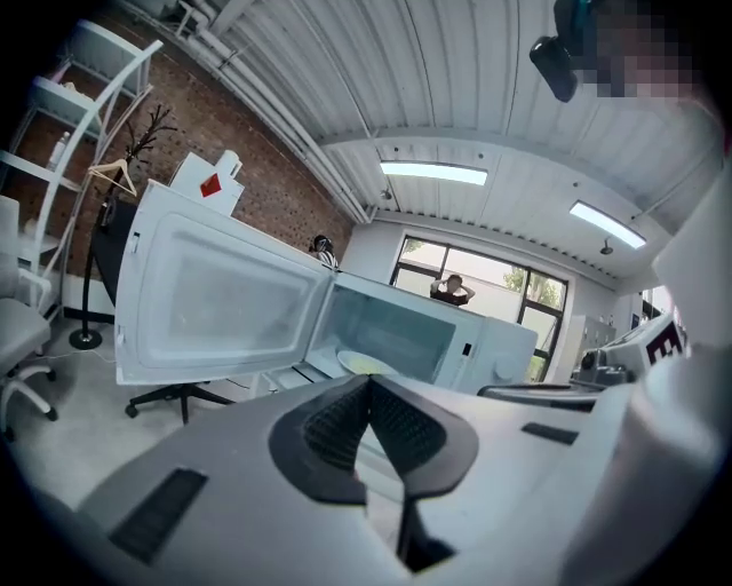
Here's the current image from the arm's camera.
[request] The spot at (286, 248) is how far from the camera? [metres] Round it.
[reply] 0.26
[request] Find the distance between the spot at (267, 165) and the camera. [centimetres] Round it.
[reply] 154
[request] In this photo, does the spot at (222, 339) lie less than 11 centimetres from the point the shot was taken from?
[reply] no
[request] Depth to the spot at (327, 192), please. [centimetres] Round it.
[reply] 252
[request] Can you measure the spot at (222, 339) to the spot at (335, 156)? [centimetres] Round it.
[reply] 274
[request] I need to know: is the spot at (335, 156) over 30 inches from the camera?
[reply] yes
